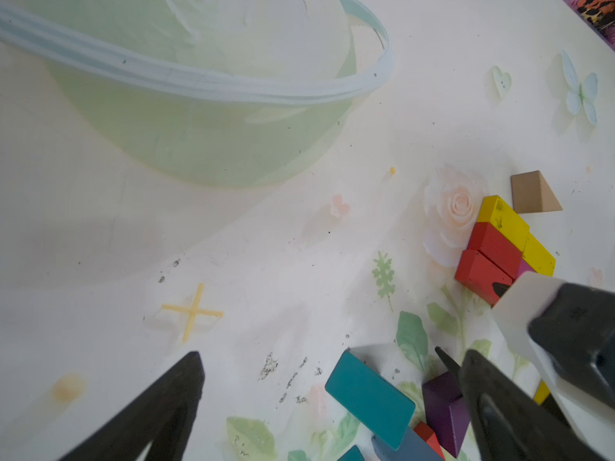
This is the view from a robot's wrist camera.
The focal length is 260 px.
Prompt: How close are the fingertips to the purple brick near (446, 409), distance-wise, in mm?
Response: ~167 mm

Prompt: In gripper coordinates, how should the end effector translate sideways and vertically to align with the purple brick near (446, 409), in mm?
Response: right: 87 mm; down: 130 mm

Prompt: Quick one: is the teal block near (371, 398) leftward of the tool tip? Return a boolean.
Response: false

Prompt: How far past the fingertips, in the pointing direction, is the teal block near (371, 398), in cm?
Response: ~4.7 cm

